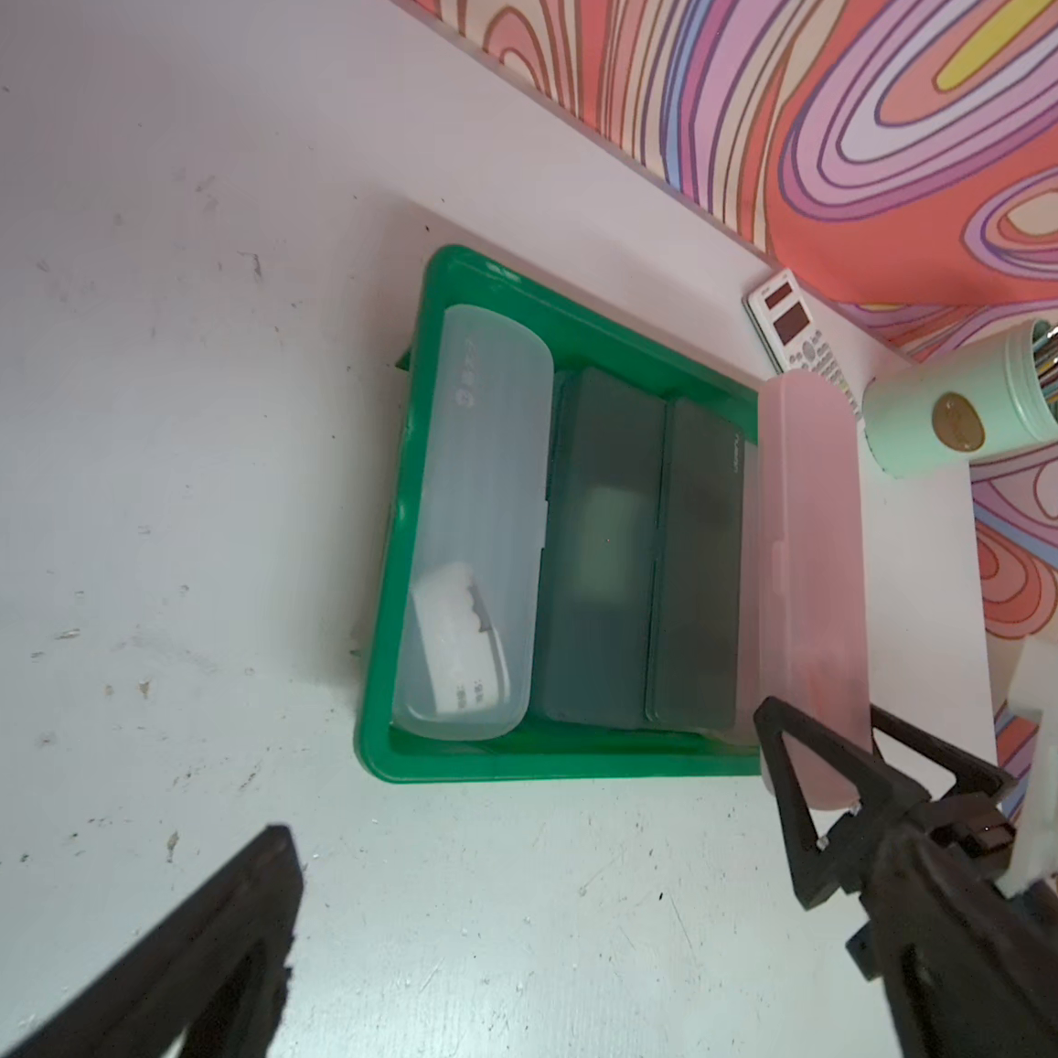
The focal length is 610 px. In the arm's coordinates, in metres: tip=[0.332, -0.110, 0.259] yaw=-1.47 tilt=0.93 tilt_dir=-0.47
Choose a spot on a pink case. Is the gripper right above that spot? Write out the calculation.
Pink case: pixel (809, 652)
Going straight down, the gripper lands at: (279, 752)
Error right in the picture: about 0.227 m
Error up in the picture: about 0.044 m
Picture right, in the arm's axes = (cos(yaw), sin(yaw)) = (cos(-1.47), sin(-1.47)) = (0.101, -0.995)
Picture up, in the arm's axes = (-sin(yaw), cos(yaw)) = (0.995, 0.101)
Move = error right * picture right + error up * picture up = 0.227 * (0.101, -0.995) + 0.044 * (0.995, 0.101) = (0.067, -0.221) m
New position = tip + move = (0.332, -0.110) + (0.067, -0.221) = (0.399, -0.331) m
Distance to move = sqrt(0.067^2 + (-0.221)^2) = 0.231 m
Lined up (within 0.02 m)? 0.231 >= 0.02, so no
